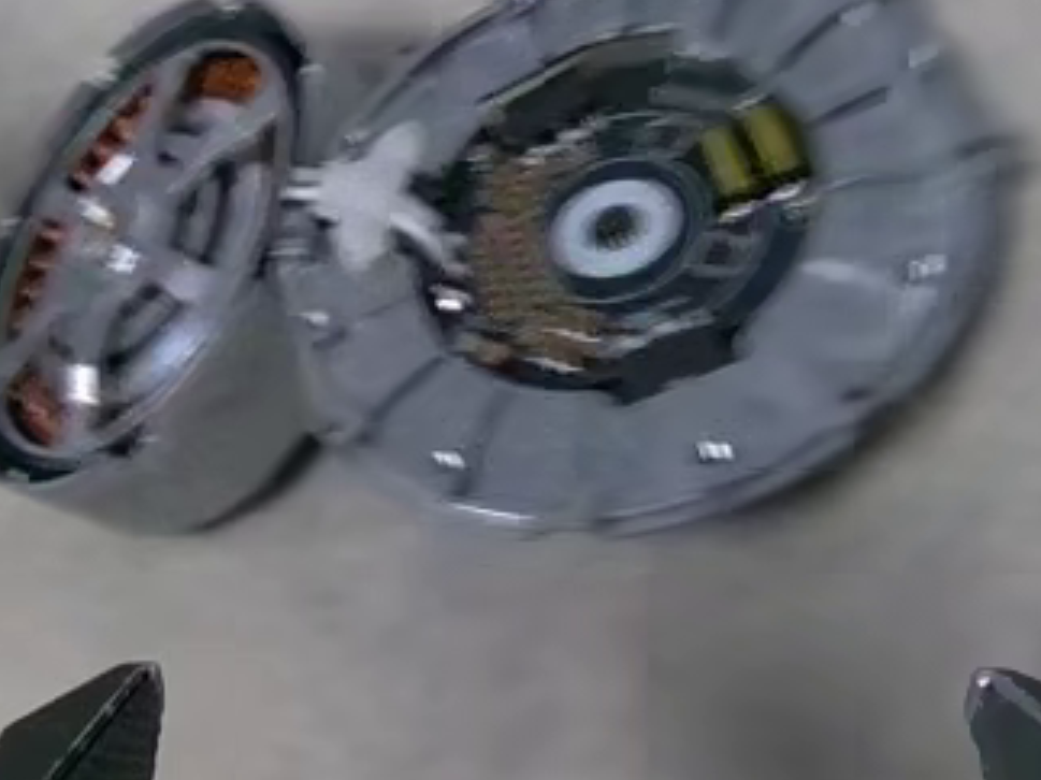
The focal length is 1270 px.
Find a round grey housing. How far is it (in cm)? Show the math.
Location: (652, 230)
Opposite edges: (307, 374), (977, 106)
Size in pixels = sqrt((977 - 307)^2 + (374 - 106)^2) = 722 px
Actual size ≈ 8.6 cm
Depth = focal length * actual size / size in pixels = 1270 * 8.6 / 722 = 15.1 cm
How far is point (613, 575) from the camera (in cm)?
15.2
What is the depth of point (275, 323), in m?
0.182
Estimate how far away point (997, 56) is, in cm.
14.2
